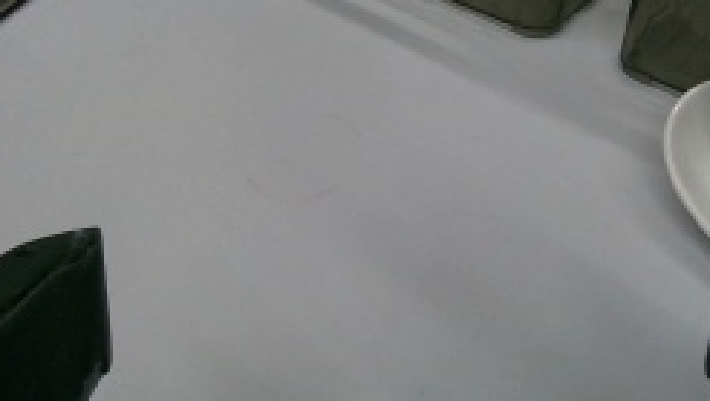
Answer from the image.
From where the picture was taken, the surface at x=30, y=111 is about twenty-four centimetres away.
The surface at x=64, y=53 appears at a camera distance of twenty-six centimetres.
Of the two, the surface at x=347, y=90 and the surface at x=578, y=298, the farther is the surface at x=347, y=90.
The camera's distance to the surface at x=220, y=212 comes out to nineteen centimetres.
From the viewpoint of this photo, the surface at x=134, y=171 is twenty-one centimetres away.
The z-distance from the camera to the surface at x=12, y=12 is twenty-nine centimetres.
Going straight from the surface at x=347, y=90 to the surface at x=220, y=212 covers seven centimetres.
